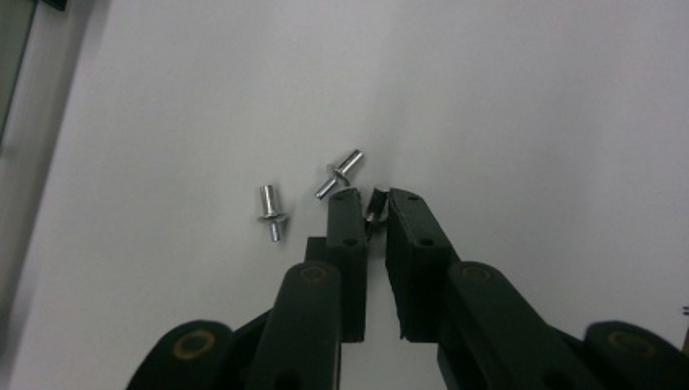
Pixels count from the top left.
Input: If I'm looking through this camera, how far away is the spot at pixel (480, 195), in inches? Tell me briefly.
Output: About 4.5 inches.
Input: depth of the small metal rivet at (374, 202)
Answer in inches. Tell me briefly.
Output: Estimated at 4.1 inches.
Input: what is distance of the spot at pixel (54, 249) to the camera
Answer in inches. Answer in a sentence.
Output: The depth is 4.4 inches.
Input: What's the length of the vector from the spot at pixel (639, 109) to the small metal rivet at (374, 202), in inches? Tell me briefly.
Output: Around 3.7 inches, point to point.
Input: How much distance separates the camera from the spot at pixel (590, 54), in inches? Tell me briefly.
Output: About 4.5 inches from the camera.
